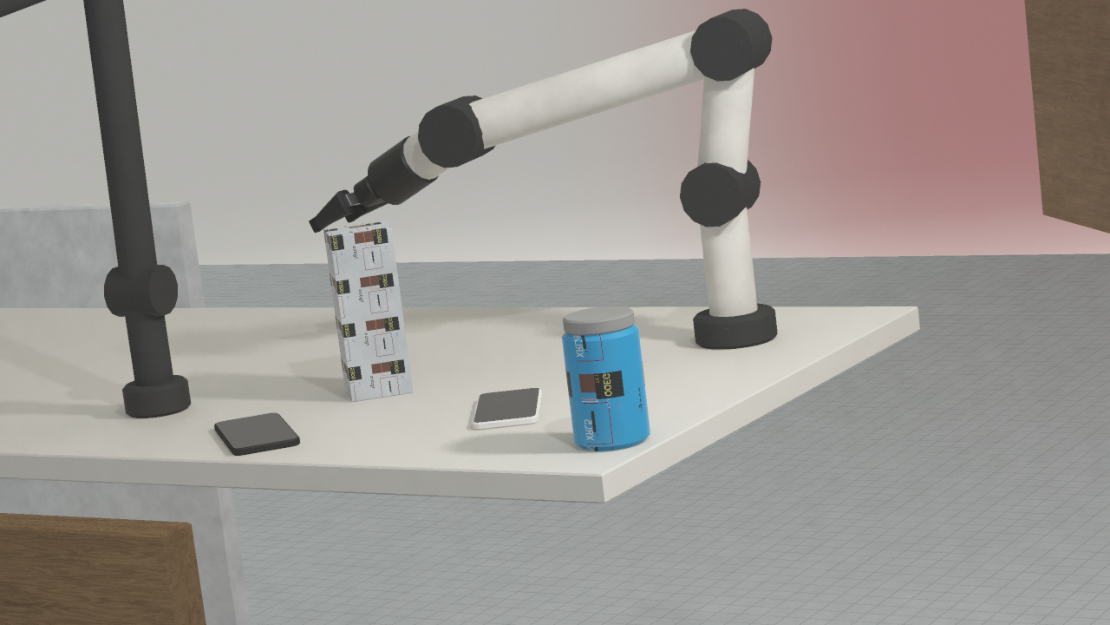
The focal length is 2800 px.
Input: What's the spatial distance between the box at [368, 311] and the phone at [507, 409]?
Output: 0.25 meters
Input: How far is the spot at [701, 266] to the jar at [605, 378]?
Output: 5.20 meters
Input: Kindly provide the distance between the spot at [714, 391] and the spot at [81, 279].
Output: 2.14 meters
Input: Going by depth from the camera, is the phone at [507, 409] the nearer one relative to the spot at [81, 279]? (Y/N)
Output: Y
